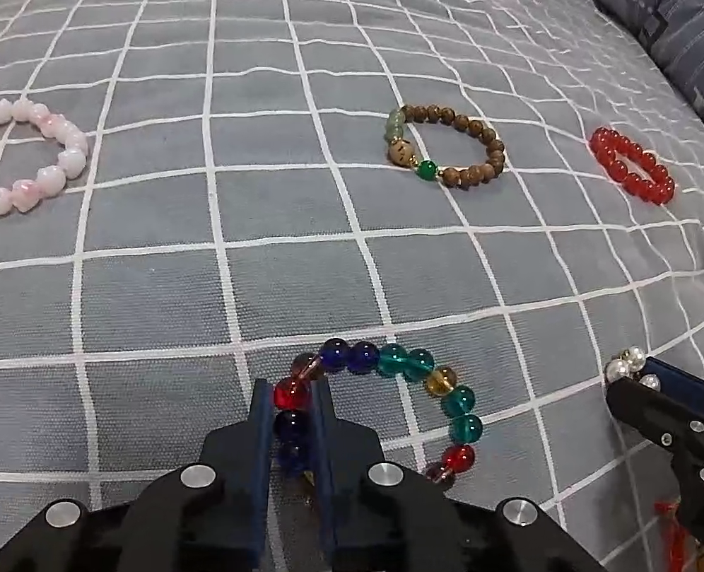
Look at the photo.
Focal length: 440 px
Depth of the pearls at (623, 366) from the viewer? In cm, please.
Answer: approximately 16.5 cm
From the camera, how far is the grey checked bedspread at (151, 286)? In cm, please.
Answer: approximately 12.8 cm
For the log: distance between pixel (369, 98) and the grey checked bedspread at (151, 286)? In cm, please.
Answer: approximately 14.6 cm
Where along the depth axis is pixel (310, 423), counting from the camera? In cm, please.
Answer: approximately 10.6 cm
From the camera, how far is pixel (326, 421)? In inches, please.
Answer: approximately 3.9 in
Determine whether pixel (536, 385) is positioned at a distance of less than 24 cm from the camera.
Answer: yes
